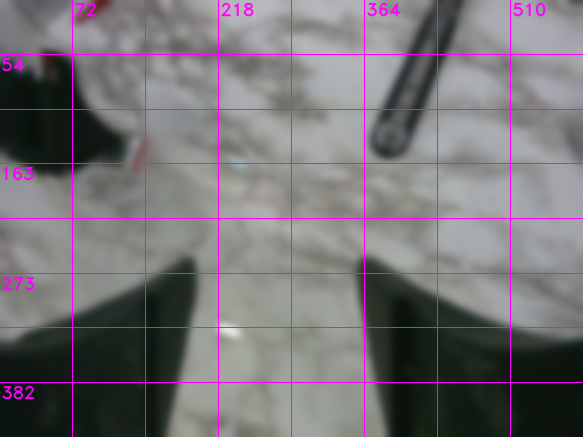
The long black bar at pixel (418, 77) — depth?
around 32.8 cm
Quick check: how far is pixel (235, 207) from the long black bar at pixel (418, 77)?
around 21.2 cm
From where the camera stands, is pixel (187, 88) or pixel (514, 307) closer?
pixel (514, 307)
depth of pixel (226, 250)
around 35.8 cm
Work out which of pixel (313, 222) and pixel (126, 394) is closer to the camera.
pixel (126, 394)
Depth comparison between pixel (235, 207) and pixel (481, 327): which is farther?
pixel (235, 207)
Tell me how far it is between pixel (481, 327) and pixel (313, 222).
around 27.5 cm
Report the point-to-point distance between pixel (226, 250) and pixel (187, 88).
around 18.6 cm
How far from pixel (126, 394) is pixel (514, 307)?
around 32.5 cm
